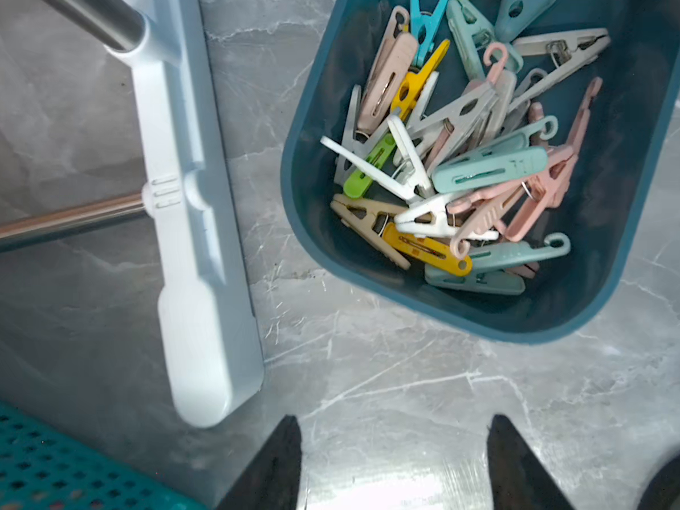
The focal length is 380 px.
distance from the clothespins at pixel column 457, row 139 to the spot at pixel column 320, row 135? I need it in cm. Format: JSON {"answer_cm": 7.4}
So how far away from us is the clothespins at pixel column 457, row 139 in this picture? I need it in cm. Format: JSON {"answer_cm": 19.9}
how far away is the spot at pixel column 192, row 459 from the camera in this shot
I need it in cm. Format: JSON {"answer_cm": 26.6}
The spot at pixel column 67, row 500 to the spot at pixel column 192, row 459, how far? I need it in cm. Format: JSON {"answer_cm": 6.4}
Camera-to-spot at pixel column 350, row 93 range? I need it in cm. Format: JSON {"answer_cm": 22.4}
What's the straight distance from the spot at pixel column 109, row 330 over to the spot at pixel column 167, row 313? I need it in cm. Format: JSON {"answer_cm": 8.2}
Find the distance between the spot at pixel column 320, row 135 and the camera. I need it in cm. Format: JSON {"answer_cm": 20.4}
camera to the spot at pixel column 109, row 330 longer than camera to the spot at pixel column 167, row 313? Format: JSON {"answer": true}
